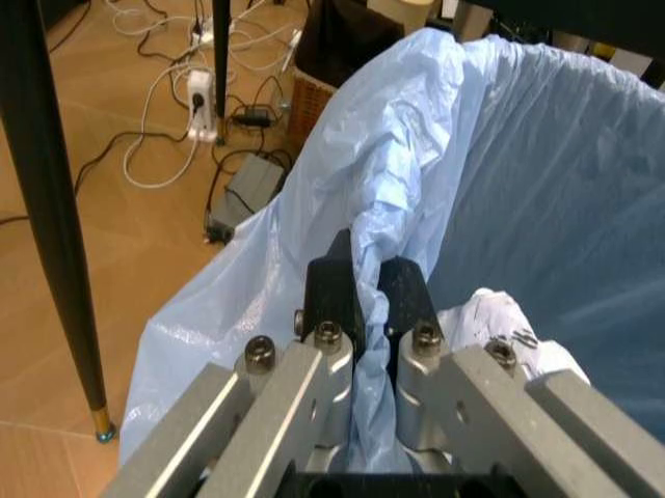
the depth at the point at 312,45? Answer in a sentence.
From where the picture was taken, the point at 312,45 is about 0.989 meters away.
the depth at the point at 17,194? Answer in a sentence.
From where the picture was taken, the point at 17,194 is about 0.886 meters away.
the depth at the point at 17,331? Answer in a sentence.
From where the picture was taken, the point at 17,331 is about 0.717 meters away.
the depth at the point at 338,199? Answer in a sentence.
From where the picture was taken, the point at 338,199 is about 0.123 meters away.
